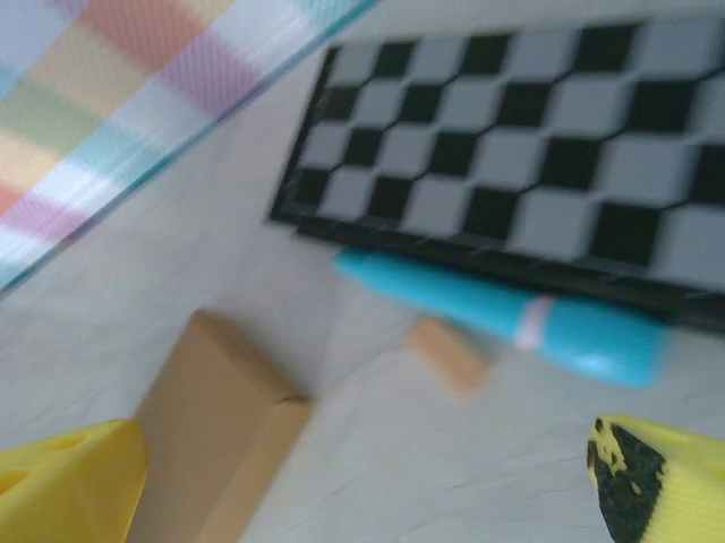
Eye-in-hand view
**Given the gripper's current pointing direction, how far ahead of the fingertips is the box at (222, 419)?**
8.2in ahead.

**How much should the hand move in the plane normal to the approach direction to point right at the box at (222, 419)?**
Aligning the claw with the box at (222, 419) in the gripper's frame takes 4.5in to the left and 7.9in down.

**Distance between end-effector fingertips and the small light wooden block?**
Around 9.2in, I'd say.

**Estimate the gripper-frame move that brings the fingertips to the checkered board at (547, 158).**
The fingertips need to go 4.7in to the right, 0.5in up and 8.7in forward.

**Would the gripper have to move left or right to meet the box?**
Looks like left.

